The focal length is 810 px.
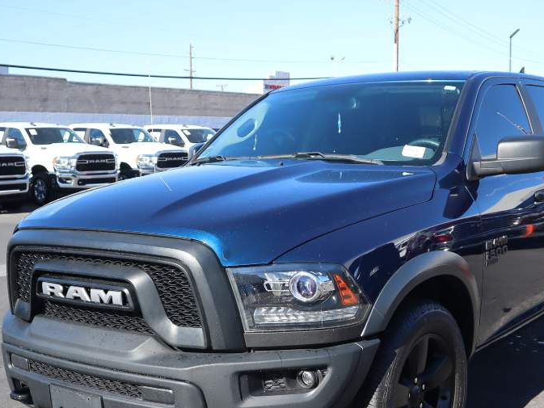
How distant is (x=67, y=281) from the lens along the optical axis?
10.8 feet

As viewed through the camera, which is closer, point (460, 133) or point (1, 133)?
point (460, 133)

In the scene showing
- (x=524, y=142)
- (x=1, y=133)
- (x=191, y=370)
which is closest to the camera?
(x=191, y=370)

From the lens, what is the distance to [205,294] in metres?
2.88

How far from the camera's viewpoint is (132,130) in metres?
23.9

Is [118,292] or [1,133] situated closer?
[118,292]

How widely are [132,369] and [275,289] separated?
0.60 m

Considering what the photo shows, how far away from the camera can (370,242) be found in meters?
3.10

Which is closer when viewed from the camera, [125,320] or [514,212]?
[125,320]

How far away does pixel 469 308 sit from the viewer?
370 cm

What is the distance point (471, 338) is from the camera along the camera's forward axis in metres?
3.75

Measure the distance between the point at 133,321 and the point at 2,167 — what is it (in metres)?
16.8

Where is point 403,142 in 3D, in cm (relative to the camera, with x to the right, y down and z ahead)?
(67, -31, 406)

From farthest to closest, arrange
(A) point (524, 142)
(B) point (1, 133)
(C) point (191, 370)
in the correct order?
(B) point (1, 133), (A) point (524, 142), (C) point (191, 370)

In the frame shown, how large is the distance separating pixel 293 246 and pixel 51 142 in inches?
776

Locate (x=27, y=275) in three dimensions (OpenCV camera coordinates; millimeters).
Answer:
(-1047, 308, 3544)

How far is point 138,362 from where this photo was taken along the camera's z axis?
2.96 meters

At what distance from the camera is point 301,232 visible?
2989 millimetres

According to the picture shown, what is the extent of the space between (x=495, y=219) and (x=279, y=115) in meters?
1.47

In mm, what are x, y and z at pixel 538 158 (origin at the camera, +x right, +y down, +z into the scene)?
(1249, -213, 3720)

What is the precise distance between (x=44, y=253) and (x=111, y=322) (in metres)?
0.46

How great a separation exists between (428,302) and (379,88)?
5.02 feet

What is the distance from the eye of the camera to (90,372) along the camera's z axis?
3106 millimetres
